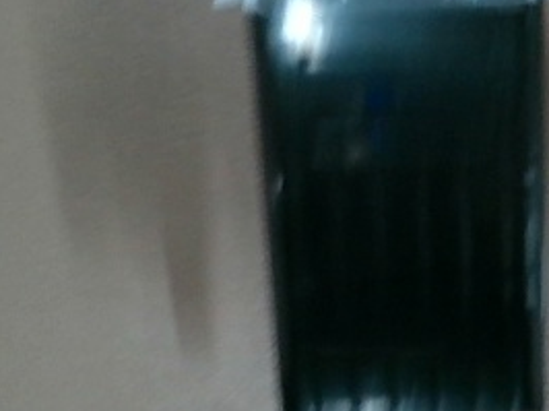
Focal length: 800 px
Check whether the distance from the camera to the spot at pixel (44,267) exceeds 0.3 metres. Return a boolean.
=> false
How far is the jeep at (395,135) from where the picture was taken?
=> 0.148 metres
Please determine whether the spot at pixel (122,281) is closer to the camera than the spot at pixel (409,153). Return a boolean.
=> false
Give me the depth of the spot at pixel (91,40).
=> 0.170 metres
